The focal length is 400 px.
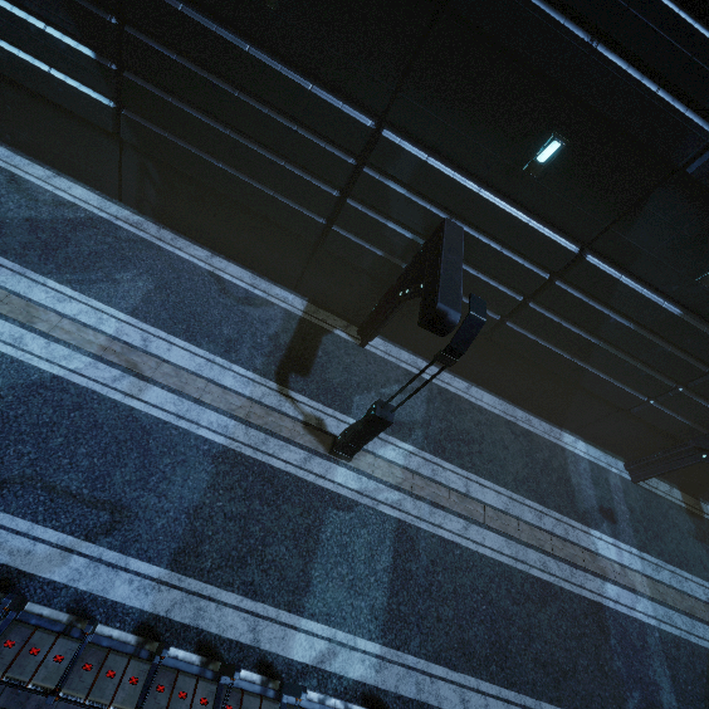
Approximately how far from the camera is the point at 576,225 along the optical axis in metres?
10.2

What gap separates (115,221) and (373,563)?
1197cm

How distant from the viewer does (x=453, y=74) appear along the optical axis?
833 centimetres

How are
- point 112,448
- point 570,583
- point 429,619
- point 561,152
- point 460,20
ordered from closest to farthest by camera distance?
point 460,20, point 112,448, point 561,152, point 429,619, point 570,583

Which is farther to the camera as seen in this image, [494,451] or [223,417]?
[494,451]

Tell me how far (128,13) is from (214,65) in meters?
1.95

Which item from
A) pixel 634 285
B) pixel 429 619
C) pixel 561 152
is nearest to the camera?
pixel 561 152

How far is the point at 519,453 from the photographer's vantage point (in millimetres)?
14185

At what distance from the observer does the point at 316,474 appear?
10.3 meters

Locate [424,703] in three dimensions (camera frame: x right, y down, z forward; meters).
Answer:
(1.45, 7.38, 8.63)

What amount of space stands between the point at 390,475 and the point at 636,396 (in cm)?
890

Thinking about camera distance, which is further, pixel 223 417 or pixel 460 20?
pixel 223 417

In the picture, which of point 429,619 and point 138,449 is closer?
point 138,449

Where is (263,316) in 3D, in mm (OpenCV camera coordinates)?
(-2845, -1179, 12329)

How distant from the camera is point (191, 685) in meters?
6.75

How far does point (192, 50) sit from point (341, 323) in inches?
321

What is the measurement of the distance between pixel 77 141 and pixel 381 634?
48.9 feet

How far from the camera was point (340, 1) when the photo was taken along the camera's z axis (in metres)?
7.78

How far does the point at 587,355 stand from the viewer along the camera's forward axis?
42.1 ft

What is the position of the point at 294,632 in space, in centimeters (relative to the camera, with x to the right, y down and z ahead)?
(-124, 570, 821)

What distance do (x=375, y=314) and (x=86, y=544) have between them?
30.5 feet

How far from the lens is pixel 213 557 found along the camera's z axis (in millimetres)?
8249

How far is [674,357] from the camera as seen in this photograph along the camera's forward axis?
12279 mm
